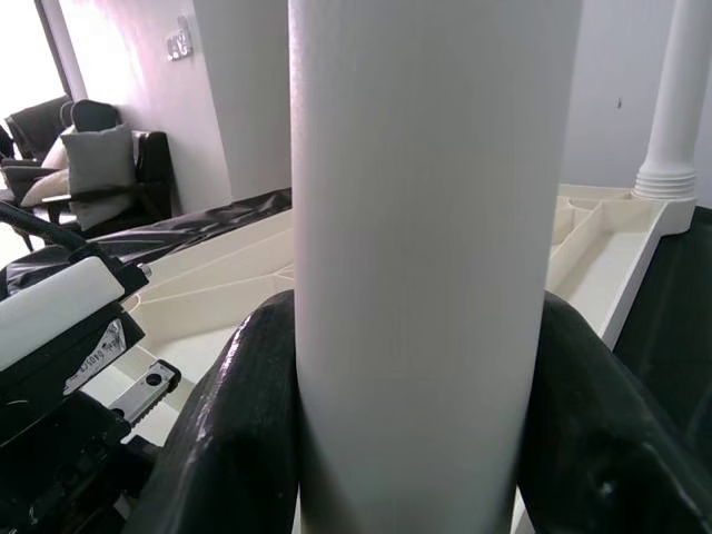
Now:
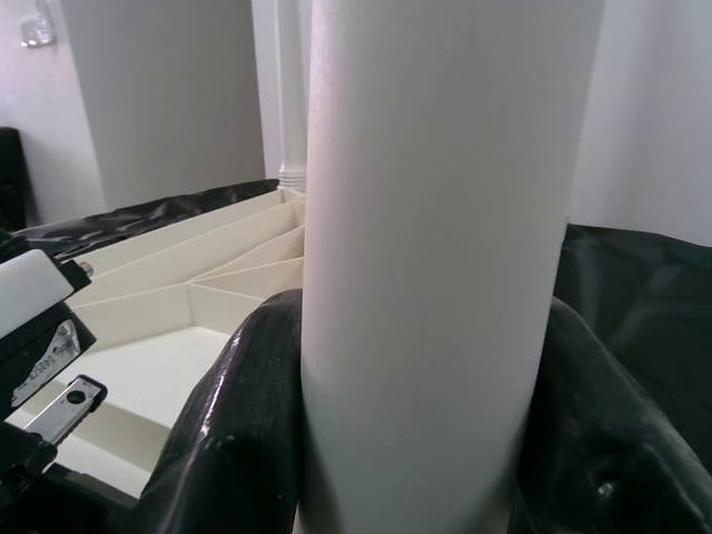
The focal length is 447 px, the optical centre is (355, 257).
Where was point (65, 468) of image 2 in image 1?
[144, 441]
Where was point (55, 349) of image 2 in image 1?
[104, 345]
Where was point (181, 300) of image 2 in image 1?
[270, 291]
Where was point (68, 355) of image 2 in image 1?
[116, 350]
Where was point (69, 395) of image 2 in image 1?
[148, 378]
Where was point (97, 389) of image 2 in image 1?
[171, 373]
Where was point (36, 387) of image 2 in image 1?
[85, 378]
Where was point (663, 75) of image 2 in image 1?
out of view
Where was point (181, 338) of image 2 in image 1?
hidden
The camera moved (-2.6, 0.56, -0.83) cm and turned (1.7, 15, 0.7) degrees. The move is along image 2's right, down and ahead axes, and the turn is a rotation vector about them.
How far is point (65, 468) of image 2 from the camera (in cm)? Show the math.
Match in image 1: (144, 441)
Lens distortion: small
Without the rotation = (144, 441) rotated by (-1.7, -15, -0.7) degrees = (-25, 497)
Shift in x = -25 - 65 = -90 px
Pixels from centre = -25 - 355 = -380 px
Depth = (focal length * move right - pixels from centre * move ahead) / shift = (447 * (-2.6) - (-380) * (-0.83)) / (-90) = (-1162.2 - 315.4) / (-90) = -1477.6 / (-90) = 16.4 cm
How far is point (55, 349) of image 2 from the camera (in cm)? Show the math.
Match in image 1: (104, 345)
Lens distortion: small
Without the rotation = (104, 345) rotated by (-1.7, -15, -0.7) degrees = (-83, 384)
Shift in x = -83 - 55 = -138 px
Pixels from centre = -83 - 355 = -438 px
Depth = (focal length * move right - pixels from centre * move ahead) / shift = (447 * (-2.6) - (-438) * (-0.83)) / (-138) = (-1162.2 - 363.54) / (-138) = -1525.74 / (-138) = 11.1 cm
